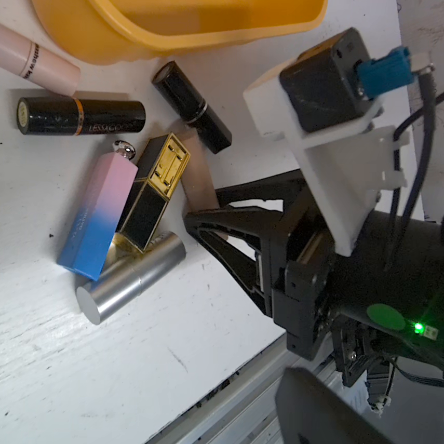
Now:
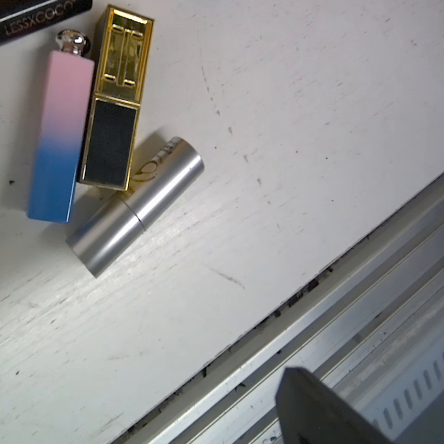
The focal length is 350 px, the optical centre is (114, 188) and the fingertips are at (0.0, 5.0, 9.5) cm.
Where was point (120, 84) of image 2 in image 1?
[161, 182]
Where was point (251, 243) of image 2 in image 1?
[195, 335]
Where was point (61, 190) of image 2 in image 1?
[98, 249]
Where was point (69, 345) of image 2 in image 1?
[55, 394]
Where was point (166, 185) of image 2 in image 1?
[157, 266]
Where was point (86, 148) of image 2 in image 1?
[126, 218]
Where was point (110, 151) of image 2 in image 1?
[143, 223]
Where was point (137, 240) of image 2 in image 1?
[125, 307]
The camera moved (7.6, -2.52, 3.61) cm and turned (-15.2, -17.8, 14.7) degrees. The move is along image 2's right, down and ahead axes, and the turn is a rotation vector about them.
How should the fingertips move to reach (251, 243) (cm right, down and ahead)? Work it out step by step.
Same point in image 1: (195, 335)
Lens distortion: small
Corrected for the turn = (195, 335) rotated by (15.2, 17.8, -14.7) degrees = (339, 207)
Shift in x = 339 - 251 = 88 px
Pixels from centre = 339 - 114 = 225 px
Depth = (focal length * move right - pixels from centre * move ahead) / shift = (350 * 7.6 - 225 * 3.61) / 88 = (2660 - 812.25) / 88 = 1847.75 / 88 = 21.0 cm
Right of the camera ~ 8.2 cm
Down from the camera ~ 3.1 cm
From the fingertips = (right, down, depth) - fingertips = (8.2, 3.1, 21.0) - (0.0, 5.0, 9.5) = (8.2, -1.9, 11.5) cm
If I closed now, would that point be between the fingertips? no
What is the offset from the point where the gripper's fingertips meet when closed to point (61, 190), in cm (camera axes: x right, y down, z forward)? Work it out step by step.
Same point in image 1: (98, 249)
Lens distortion: small
Corrected for the turn = (98, 249) rotated by (15.2, 17.8, -14.7) degrees = (213, 144)
Shift in x = 213 - 61 = 152 px
Pixels from centre = 213 - 114 = 99 px
Depth = (focal length * move right - pixels from centre * move ahead) / shift = (350 * 7.6 - 99 * 3.61) / 152 = (2660 - 357.39) / 152 = 2302.61 / 152 = 15.1 cm
Right of the camera = (x - centre x) * depth / focal length = (61 - 114) * 15.1 / 350 = -2.3 cm
Down from the camera = (y - centre y) * depth / focal length = (190 - 188) * 15.1 / 350 = 0.1 cm
From the fingertips = (right, down, depth) - fingertips = (-2.3, 0.1, 15.1) - (0.0, 5.0, 9.5) = (-2.3, -4.9, 5.6) cm
If I closed now, would that point be between the fingertips? no
